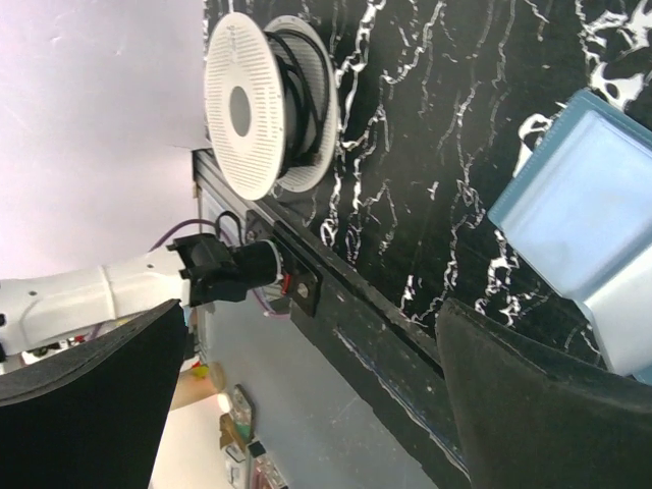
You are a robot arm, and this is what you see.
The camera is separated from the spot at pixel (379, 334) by 480 millimetres.
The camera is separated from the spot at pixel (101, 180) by 738 millimetres.
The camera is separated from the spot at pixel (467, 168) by 341 millimetres.
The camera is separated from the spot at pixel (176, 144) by 781 millimetres.
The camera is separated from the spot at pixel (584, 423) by 68 millimetres.
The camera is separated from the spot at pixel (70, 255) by 771 millimetres.
